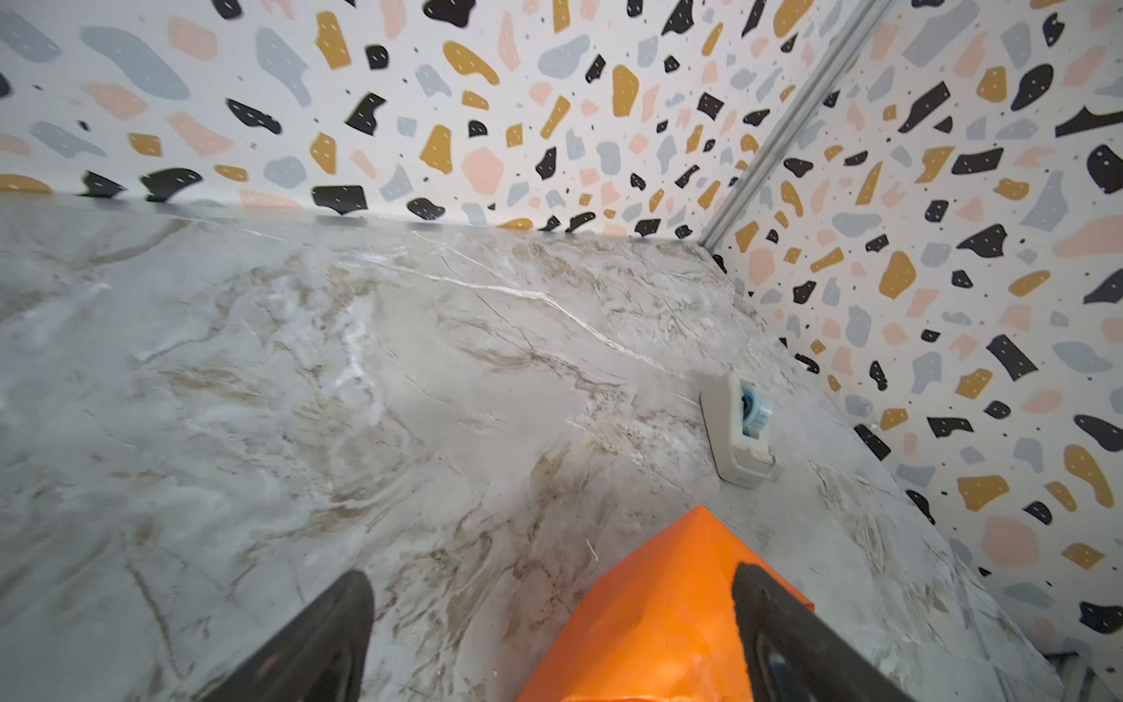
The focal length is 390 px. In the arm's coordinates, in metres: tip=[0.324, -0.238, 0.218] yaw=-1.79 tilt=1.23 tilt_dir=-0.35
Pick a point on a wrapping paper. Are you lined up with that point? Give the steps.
Wrapping paper: pixel (656, 621)
Spot straight below the gripper: (433, 683)
Error right in the image ≈ 0.078 m
Error up in the image ≈ 0.012 m
Image right, in the arm's axes = (cos(yaw), sin(yaw)) = (cos(-1.79), sin(-1.79)) = (-0.217, -0.976)
Image up, in the arm's axes = (-sin(yaw), cos(yaw)) = (0.976, -0.217)
Move = error right × image right + error up × image up = 0.078 × (-0.217, -0.976) + 0.012 × (0.976, -0.217) = (-0.005, -0.079) m
Goal = tip + move = (0.324, -0.238) + (-0.005, -0.079) = (0.319, -0.317) m
Distance to move = √((-0.005)² + (-0.079)²) = 0.079 m
Lined up (within 0.02 m)? 0.079 ≥ 0.02, so no
